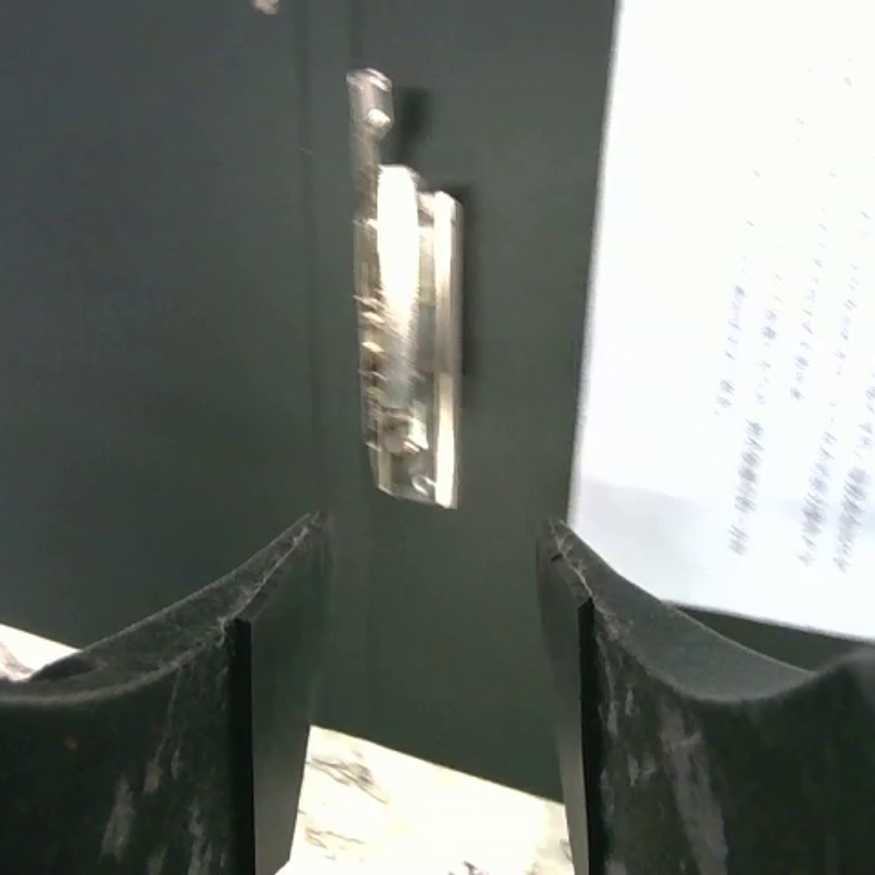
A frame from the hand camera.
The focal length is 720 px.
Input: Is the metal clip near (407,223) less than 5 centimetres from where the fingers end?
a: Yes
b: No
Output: b
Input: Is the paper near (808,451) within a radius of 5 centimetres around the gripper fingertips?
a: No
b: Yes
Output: a
